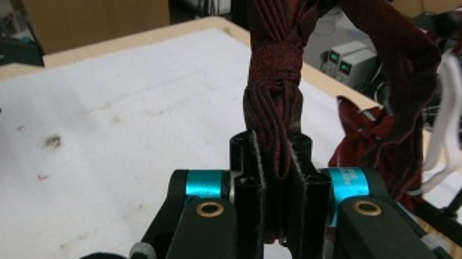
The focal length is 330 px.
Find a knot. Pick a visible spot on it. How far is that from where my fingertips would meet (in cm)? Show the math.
Where the fingertips would meet: pixel (259, 164), depth ≈ 11.2 cm
Knot: pixel (276, 58), depth ≈ 9.7 cm
Forward = object depth - fingertip depth = 9.7 - 11.2 = -1.5 cm
Right of the fingertips ≈ 0.4 cm
Down from the fingertips ≈ -3.2 cm
Total distance = √(forward² + right² + down²) = √((-1.5)² + 0.4² + (-3.2)²) = 3.6 cm
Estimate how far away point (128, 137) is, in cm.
37.3
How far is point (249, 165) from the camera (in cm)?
9.0
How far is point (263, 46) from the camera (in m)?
0.098
